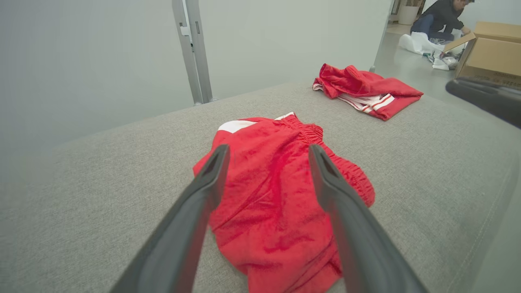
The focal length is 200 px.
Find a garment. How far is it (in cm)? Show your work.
Location: (377, 95)
Endpoints: (320, 72), (406, 106)
Apparent span = √((406 − 320)² + (106 − 72)²) = 92 px
Actual span ≈ 19.9 cm
Distance from the camera = focal length × actual span ÷ apparent span = 200 × 19.9 ÷ 92 = 43.3 cm
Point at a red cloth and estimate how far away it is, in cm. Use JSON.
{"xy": [270, 224], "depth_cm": 16.7}
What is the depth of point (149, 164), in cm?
27.3
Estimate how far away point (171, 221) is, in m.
0.062
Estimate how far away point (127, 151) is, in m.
0.301
